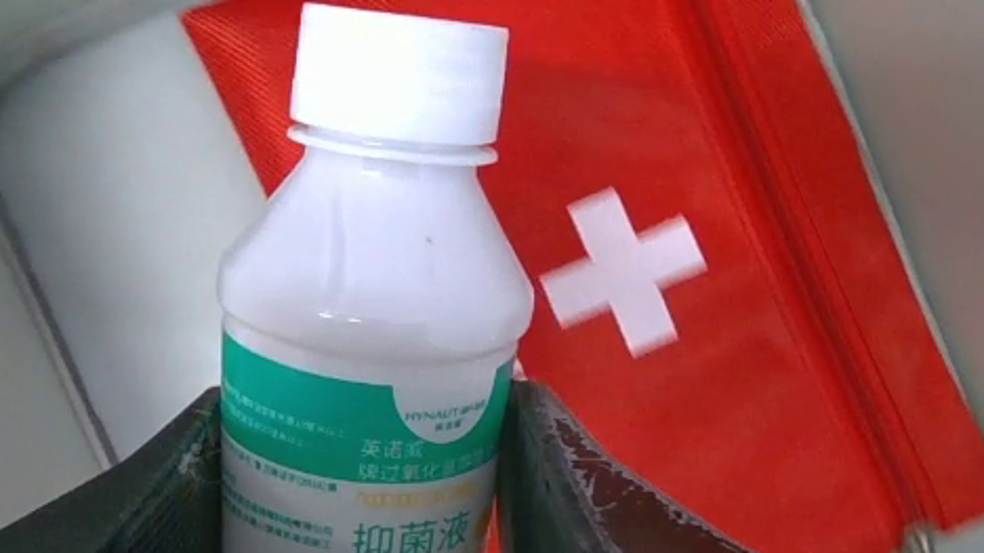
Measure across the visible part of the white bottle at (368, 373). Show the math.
True size ≈ 3.9 cm
Edges: (224, 354), (505, 391)
Apparent size = √((505 − 224)² + (391 − 354)²) = 283 px
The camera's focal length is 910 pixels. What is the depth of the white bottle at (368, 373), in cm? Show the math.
Distance from the camera = focal length × true size ÷ apparent size = 910 × 3.9 ÷ 283 = 12.5 cm
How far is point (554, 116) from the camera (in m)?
0.208
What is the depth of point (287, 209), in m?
0.121
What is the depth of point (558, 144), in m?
0.208
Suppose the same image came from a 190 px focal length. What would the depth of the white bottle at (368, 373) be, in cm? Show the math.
Distance from the camera = focal length × true size ÷ apparent size = 190 × 3.9 ÷ 283 = 2.6 cm
